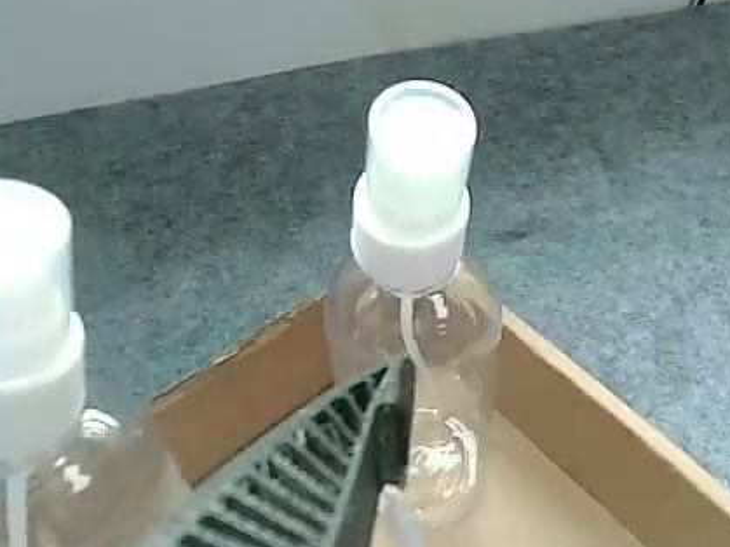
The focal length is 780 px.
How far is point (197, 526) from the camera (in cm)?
8.8
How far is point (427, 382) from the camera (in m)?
0.186
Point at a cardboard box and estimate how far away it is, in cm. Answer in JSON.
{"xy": [601, 540], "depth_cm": 23.4}
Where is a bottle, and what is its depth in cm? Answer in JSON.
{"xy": [408, 297], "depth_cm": 16.7}
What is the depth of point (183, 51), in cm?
35.5
